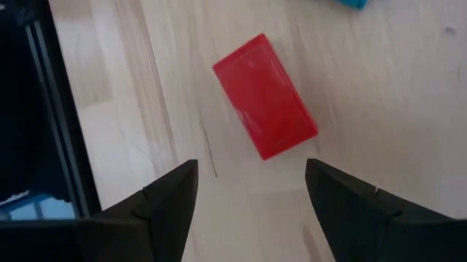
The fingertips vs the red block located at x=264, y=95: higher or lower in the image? lower
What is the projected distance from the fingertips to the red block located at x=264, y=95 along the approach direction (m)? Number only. 0.029
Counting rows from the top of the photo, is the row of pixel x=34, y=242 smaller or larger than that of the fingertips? larger
